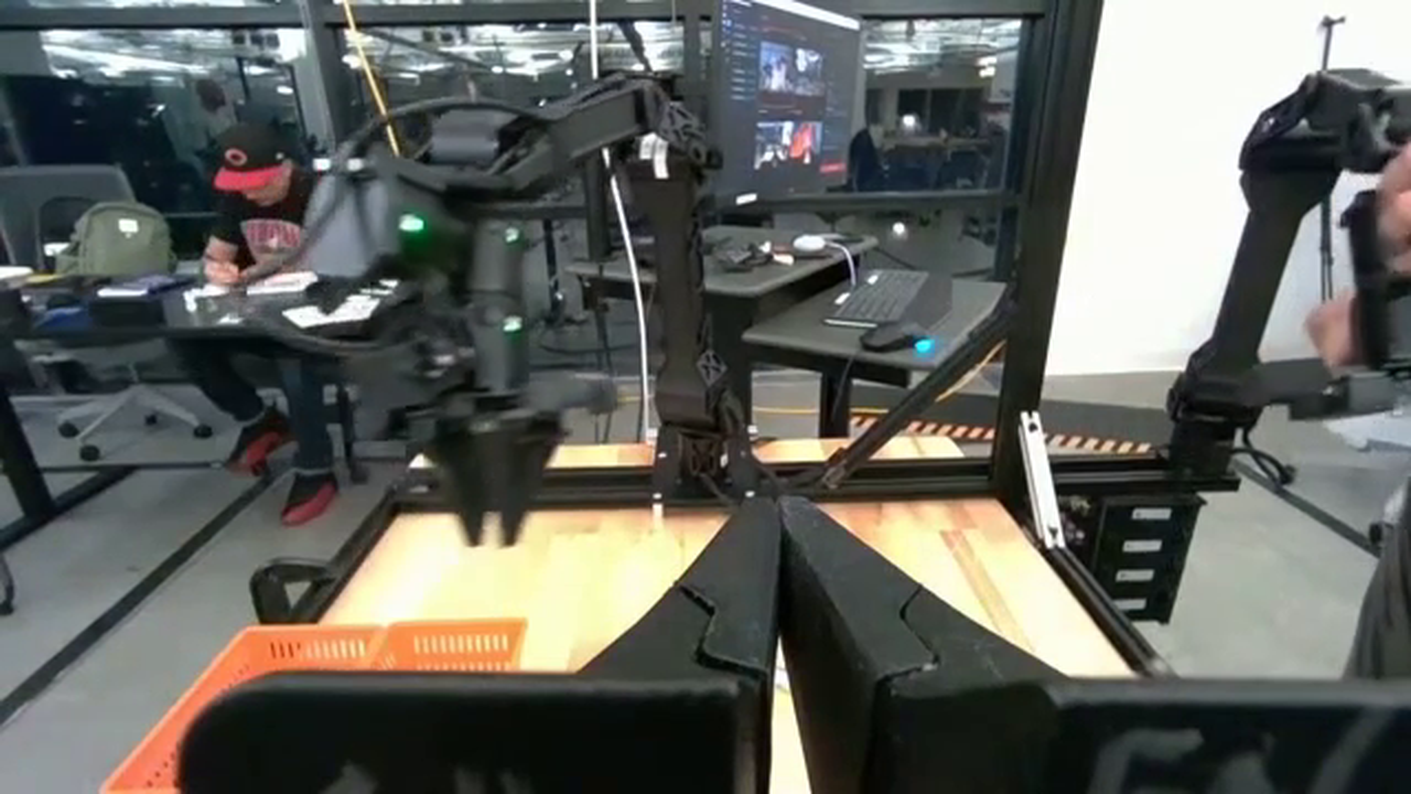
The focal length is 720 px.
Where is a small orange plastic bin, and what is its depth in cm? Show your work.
Pixel: (468, 647)
Edge pixels: (378, 646), (521, 646)
Size in the image = 521 - 378 = 143 px
Actual size ≈ 11.5 cm
Depth = focal length × actual size / size in the image = 720 × 11.5 / 143 = 57.9 cm
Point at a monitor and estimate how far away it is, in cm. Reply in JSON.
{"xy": [785, 43], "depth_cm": 127.2}
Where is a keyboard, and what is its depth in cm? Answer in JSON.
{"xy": [894, 294], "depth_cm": 134.5}
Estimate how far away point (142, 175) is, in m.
3.187
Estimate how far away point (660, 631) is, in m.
0.064
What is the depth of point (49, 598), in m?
2.095
